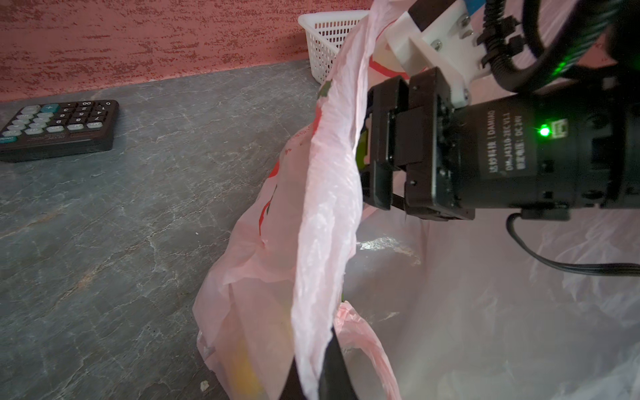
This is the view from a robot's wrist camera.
How far is the spot at pixel (329, 315) from me, looking through this camera (meters)? A rough figure will do. Approx. 0.07m
What is the distance between the camera and the spot at pixel (416, 148) (meters)? A rough figure will do. Approx. 0.11m
Depth of the spot at pixel (173, 119) from the viewer (meters)? A rough figure will do. Approx. 0.39m
Guess how far the spot at pixel (181, 372) is from the lens. Measure in meters. A rough figure will do. Approx. 0.20m
What is the depth value of the spot at pixel (354, 224) (meters)? A rough figure will do. Approx. 0.08m
